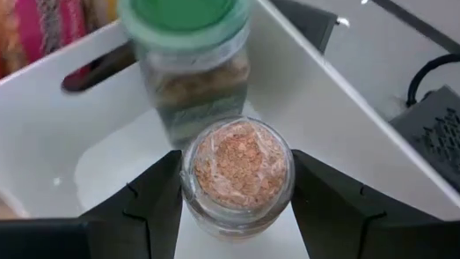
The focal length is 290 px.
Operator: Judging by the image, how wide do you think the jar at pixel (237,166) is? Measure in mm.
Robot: 38 millimetres
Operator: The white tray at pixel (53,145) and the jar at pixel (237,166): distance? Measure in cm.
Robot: 11.0 centimetres
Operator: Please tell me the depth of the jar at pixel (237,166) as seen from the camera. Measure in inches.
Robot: 3.5 inches
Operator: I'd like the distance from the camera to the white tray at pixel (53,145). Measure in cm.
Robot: 15.2 centimetres
